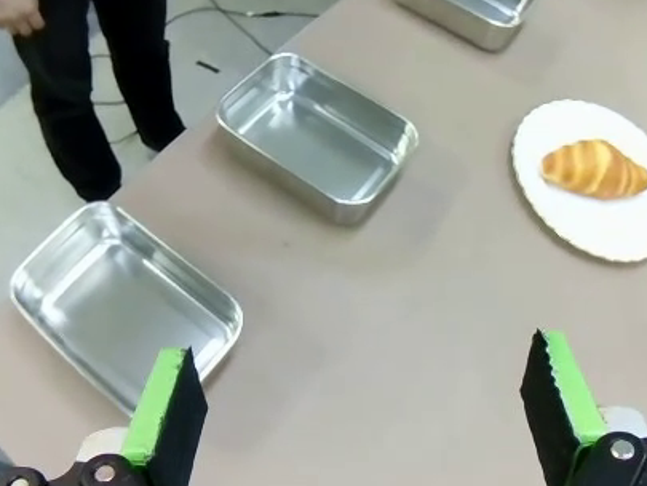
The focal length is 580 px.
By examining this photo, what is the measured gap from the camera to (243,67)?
187.5 cm

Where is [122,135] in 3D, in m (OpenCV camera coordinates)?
(-0.621, -0.326, 1.690)

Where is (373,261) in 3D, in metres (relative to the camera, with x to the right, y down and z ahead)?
(0.048, 0.018, 0.556)

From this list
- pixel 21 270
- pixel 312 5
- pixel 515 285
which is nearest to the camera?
pixel 21 270

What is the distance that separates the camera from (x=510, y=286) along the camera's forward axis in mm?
557

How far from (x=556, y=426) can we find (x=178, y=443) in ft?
0.265

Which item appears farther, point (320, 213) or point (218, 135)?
point (218, 135)

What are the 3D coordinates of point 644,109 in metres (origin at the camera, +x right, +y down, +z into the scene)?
(0.448, -0.179, 0.706)

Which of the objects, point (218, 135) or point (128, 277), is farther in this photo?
point (218, 135)

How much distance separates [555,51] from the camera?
73.6cm

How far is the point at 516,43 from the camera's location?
73.5 cm

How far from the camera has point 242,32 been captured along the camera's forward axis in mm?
1958

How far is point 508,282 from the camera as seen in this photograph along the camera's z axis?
0.560 m

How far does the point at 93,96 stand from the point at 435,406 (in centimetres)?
164.6

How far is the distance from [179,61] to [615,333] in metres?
1.704

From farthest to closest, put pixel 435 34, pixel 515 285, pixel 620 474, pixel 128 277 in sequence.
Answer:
pixel 435 34 > pixel 515 285 > pixel 128 277 > pixel 620 474

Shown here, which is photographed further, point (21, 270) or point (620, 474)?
point (21, 270)

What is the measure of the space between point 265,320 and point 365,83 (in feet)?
1.033

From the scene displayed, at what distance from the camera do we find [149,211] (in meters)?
0.555

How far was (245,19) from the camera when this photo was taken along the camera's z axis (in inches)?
78.15

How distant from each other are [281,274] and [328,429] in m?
0.150

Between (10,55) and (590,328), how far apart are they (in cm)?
205.6

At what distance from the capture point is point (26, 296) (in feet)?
1.488
